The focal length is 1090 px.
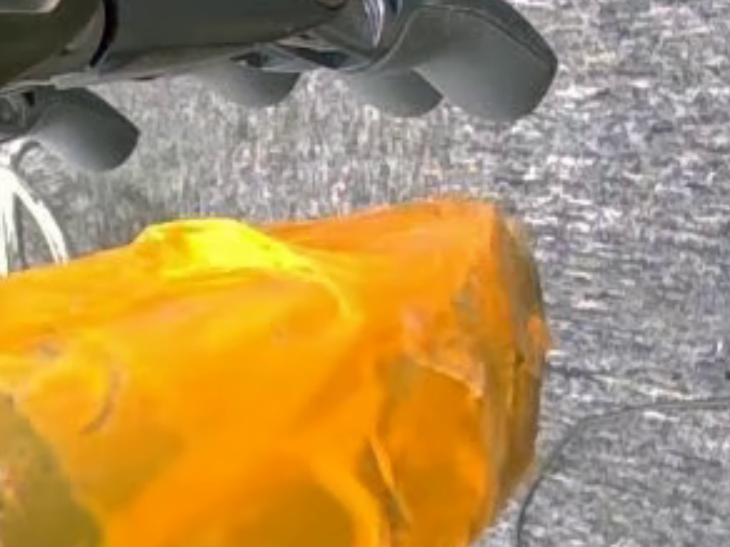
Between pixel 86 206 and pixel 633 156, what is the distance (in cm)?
49.4

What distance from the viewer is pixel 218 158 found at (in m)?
0.79

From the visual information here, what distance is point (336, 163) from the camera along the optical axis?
71.9cm

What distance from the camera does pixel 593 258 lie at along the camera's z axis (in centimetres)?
60.3

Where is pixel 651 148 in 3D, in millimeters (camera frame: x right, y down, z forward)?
(143, -62, 576)

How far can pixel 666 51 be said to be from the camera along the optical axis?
22.30 inches

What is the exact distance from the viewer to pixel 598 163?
1.957 ft

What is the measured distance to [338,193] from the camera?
0.72 metres

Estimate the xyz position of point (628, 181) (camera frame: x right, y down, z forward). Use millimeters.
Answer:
(135, -47, 586)

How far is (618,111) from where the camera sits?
58.6 centimetres

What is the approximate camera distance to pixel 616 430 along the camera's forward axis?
60.5 centimetres

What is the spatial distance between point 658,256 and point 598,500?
14.3cm

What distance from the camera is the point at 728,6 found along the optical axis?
1.783 ft

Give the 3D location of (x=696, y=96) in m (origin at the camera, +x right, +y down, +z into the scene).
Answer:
(0.159, -0.085, 0.558)
